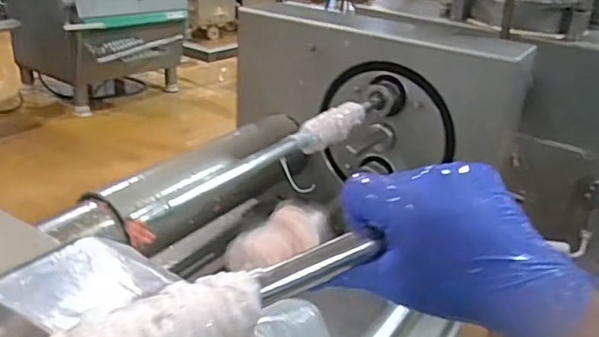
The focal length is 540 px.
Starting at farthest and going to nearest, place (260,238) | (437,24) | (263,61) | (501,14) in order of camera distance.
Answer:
(437,24) → (501,14) → (263,61) → (260,238)

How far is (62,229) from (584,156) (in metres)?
1.422

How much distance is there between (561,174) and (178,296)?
1599 millimetres

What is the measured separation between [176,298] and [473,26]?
5.548 feet

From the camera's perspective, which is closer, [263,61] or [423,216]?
[423,216]

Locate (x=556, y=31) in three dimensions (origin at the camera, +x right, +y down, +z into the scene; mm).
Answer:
(774, -412, 1613)

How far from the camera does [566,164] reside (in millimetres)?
1593

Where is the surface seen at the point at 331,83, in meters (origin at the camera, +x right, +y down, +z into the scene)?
(0.058, -0.156, 0.990)

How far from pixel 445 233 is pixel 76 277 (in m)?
0.357

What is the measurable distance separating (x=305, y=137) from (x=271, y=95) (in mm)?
376

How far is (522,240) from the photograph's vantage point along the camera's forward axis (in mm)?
288

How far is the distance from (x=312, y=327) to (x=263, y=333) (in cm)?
6.5

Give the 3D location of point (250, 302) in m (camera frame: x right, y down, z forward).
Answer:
(-0.025, 0.067, 0.269)

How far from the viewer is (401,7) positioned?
7.760 feet

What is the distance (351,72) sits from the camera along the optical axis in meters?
0.966

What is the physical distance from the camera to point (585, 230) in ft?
5.373

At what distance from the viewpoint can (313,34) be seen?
3.204 ft

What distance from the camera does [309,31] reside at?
0.980m

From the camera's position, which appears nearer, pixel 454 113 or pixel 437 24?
pixel 454 113

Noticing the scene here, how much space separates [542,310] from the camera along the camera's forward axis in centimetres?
28.0

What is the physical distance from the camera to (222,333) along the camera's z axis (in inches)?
10.13

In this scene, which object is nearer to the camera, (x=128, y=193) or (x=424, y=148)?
(x=128, y=193)

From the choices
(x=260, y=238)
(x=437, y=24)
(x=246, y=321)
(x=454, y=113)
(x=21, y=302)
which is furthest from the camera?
(x=437, y=24)
